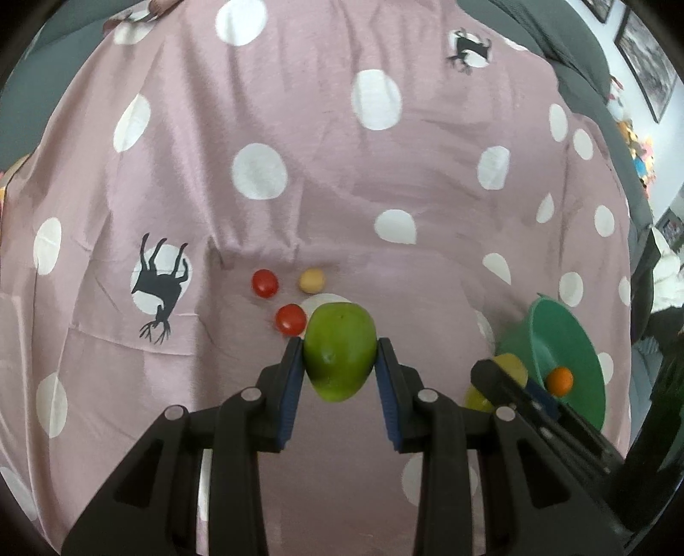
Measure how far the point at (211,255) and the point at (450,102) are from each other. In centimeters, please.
32.2

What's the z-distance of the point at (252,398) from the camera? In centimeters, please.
7.6

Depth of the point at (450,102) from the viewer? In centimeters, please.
24.6

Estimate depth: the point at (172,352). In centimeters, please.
17.5

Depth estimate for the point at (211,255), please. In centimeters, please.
23.1

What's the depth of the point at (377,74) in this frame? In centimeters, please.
22.3

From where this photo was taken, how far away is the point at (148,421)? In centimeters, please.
14.4

